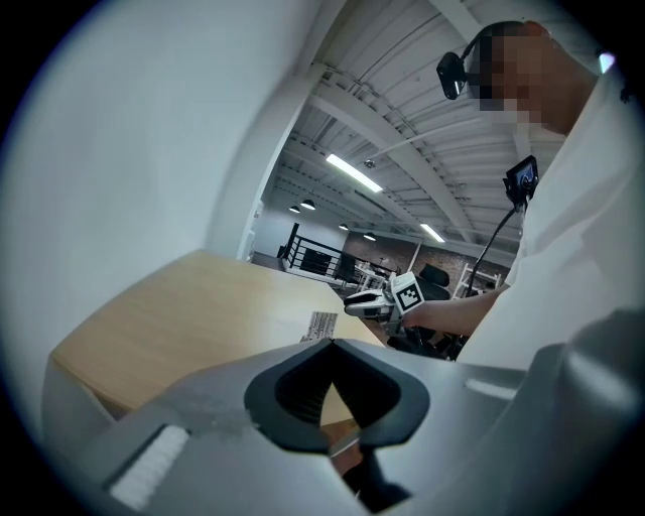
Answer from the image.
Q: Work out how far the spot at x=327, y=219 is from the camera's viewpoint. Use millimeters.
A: ~4881 millimeters
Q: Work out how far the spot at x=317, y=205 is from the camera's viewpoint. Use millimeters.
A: ~4754 millimeters
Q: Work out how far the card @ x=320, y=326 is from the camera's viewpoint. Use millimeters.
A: ~423 millimeters
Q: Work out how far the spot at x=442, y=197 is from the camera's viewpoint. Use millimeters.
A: ~2443 millimeters
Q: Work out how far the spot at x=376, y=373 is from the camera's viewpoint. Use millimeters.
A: ~62 millimeters
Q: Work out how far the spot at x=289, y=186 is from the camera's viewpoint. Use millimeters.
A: ~4500 millimeters
